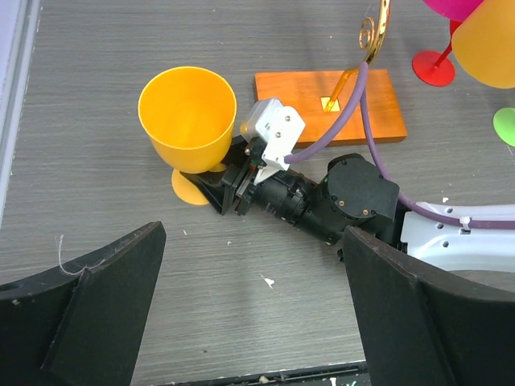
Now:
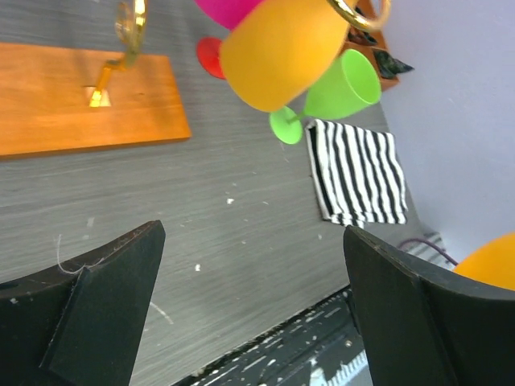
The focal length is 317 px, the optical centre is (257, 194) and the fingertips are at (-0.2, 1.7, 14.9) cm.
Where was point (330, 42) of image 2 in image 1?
out of view
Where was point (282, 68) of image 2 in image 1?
out of view
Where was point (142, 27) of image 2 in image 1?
[382, 35]
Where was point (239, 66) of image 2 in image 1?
[474, 46]
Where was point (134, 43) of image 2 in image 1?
[373, 47]
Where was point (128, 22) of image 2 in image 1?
[371, 31]
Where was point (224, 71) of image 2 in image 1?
[456, 56]
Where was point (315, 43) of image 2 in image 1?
out of view
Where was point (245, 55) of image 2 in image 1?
[482, 34]
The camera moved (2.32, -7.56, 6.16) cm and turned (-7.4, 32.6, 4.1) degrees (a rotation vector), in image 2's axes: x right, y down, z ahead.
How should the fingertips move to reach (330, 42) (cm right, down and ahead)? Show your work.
Match in image 1: out of view, so can't triangulate
Estimated depth: about 23.8 cm
Right of the camera: about 5.5 cm
Down from the camera: about -11.6 cm
Offset = (right, down, depth) - fingertips = (5.5, -11.6, 23.8) - (-0.2, 1.7, 14.9) = (5.7, -13.3, 8.9) cm
Would closing now pinch that exact spot? no
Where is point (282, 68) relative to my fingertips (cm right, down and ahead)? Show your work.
Match in image 1: out of view, so can't triangulate
Estimated depth: about 24.6 cm
Right of the camera = (x - centre x) * depth / focal length = (282 - 257) * 24.6 / 317 = 1.9 cm
Down from the camera = (y - centre y) * depth / focal length = (68 - 194) * 24.6 / 317 = -9.8 cm
Offset = (right, down, depth) - fingertips = (1.9, -9.8, 24.6) - (-0.2, 1.7, 14.9) = (2.1, -11.5, 9.7) cm
Would closing now pinch that exact spot? no
